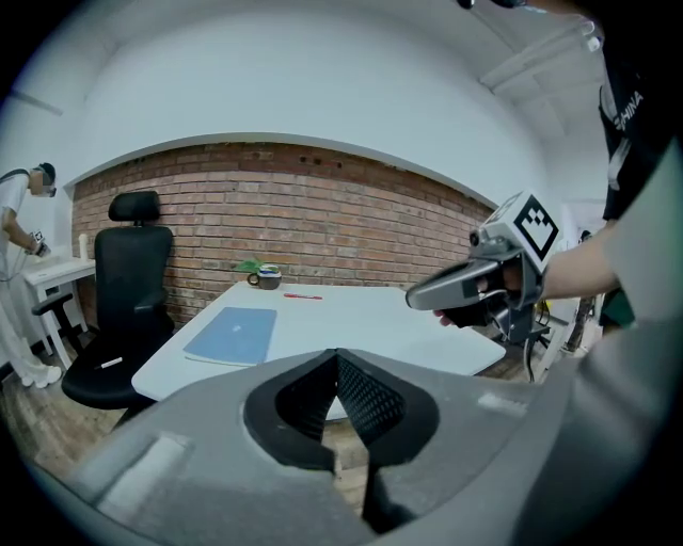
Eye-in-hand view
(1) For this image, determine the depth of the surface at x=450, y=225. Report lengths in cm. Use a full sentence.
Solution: The surface at x=450, y=225 appears at a camera distance of 99.0cm.
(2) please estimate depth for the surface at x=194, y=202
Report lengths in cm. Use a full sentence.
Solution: The surface at x=194, y=202 has a depth from the camera of 66.3cm.
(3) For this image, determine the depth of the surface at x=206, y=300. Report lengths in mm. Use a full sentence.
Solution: The distance between the lens and the surface at x=206, y=300 is 763mm.
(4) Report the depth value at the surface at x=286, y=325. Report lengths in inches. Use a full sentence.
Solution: Relative to the camera, the surface at x=286, y=325 sits at a depth of 15.0in.
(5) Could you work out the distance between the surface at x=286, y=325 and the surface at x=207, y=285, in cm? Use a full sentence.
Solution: The 3D distance between the surface at x=286, y=325 and the surface at x=207, y=285 comes to 70.2cm.
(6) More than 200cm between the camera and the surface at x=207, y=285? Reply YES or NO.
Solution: NO
